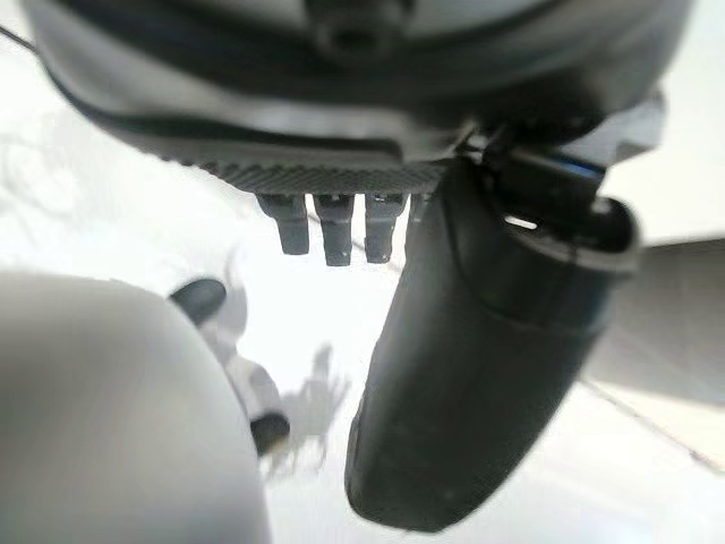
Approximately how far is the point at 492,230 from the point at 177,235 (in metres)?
0.64

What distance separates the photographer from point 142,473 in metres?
0.09

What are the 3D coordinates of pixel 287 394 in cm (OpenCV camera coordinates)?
(-15.3, 17.9, 57.8)

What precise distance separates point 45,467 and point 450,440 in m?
0.09

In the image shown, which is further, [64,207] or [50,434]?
[64,207]

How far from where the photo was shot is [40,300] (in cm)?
9.4

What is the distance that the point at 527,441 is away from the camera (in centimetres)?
6.4

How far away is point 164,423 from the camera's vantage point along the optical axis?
0.10 m

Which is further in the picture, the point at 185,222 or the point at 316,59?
the point at 185,222

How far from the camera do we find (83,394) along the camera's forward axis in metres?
0.08

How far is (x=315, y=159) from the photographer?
2.55 inches

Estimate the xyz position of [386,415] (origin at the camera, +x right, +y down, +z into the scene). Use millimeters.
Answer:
(2, 25, 68)

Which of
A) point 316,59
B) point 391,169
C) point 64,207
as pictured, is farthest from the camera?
point 64,207

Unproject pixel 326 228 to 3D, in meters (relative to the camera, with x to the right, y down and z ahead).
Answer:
(-0.023, -0.027, 0.154)

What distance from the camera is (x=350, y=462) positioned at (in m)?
0.09

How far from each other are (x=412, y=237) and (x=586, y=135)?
3.1 centimetres

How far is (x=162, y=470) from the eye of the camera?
0.09m

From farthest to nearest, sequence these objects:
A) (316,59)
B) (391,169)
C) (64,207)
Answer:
(64,207) > (391,169) > (316,59)

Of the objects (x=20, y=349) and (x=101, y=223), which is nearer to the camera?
(x=20, y=349)

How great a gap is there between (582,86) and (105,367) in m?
0.11

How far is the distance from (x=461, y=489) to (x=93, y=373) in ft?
0.29

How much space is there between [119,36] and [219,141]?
1.8 cm

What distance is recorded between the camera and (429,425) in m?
0.06
